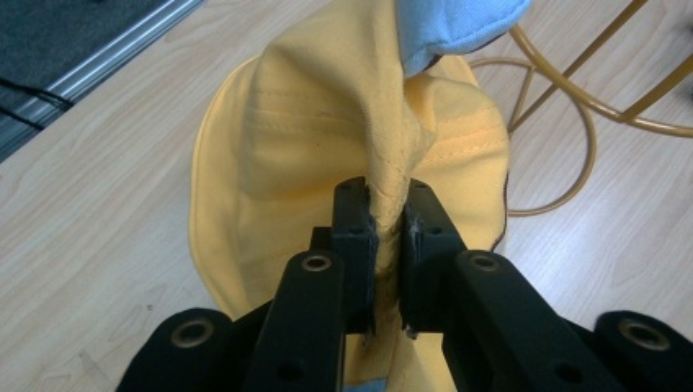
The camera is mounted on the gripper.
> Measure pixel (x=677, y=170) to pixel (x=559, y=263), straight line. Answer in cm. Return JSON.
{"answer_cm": 14.8}
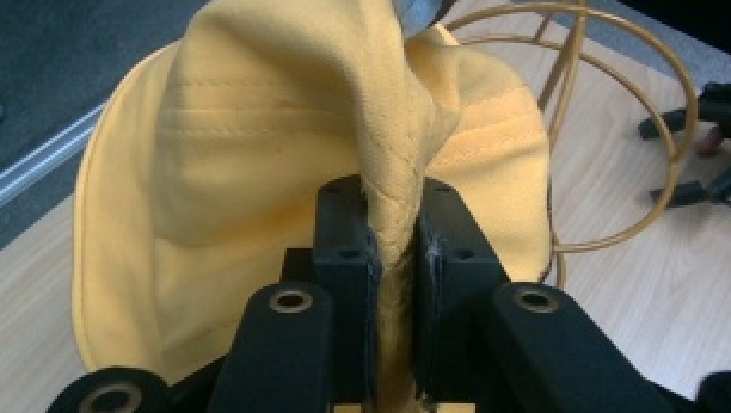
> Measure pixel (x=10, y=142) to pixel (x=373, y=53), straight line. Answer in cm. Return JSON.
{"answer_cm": 142.6}
